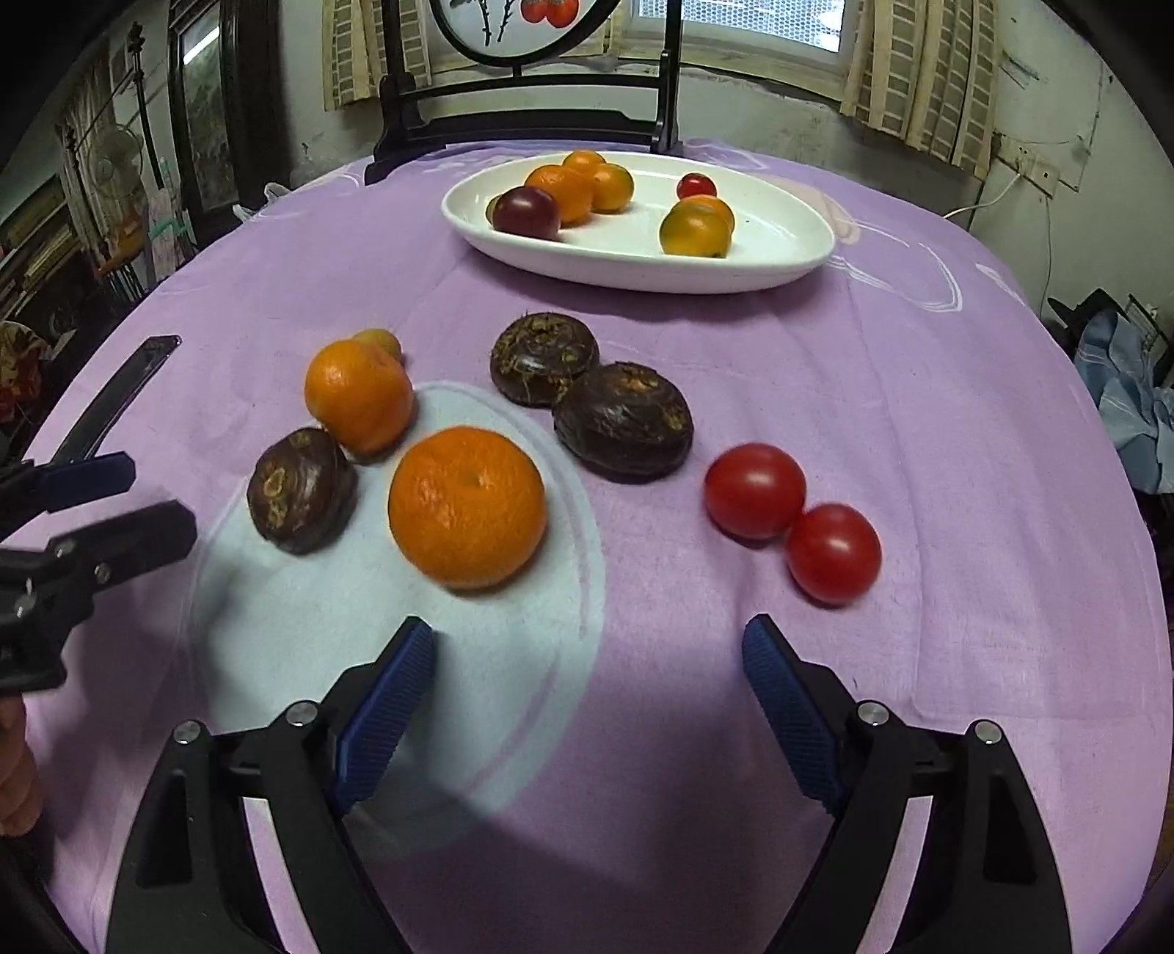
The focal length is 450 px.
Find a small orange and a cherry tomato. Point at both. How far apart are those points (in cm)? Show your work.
Small orange: pixel (467, 498), depth ≈ 10.9 cm
Cherry tomato: pixel (756, 488), depth ≈ 12.3 cm
Difference in the image plane ≈ 7.8 cm
Depth difference = 12.3 − 10.9 = 1.4 cm
Distance = √(difference in the image plane² + depth difference²) = √(7.8² + 1.4²) = 7.9 cm
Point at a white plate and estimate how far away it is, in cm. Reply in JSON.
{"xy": [784, 240], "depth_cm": 25.8}
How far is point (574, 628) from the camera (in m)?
0.121
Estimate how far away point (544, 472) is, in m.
0.150
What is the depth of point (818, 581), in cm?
11.5
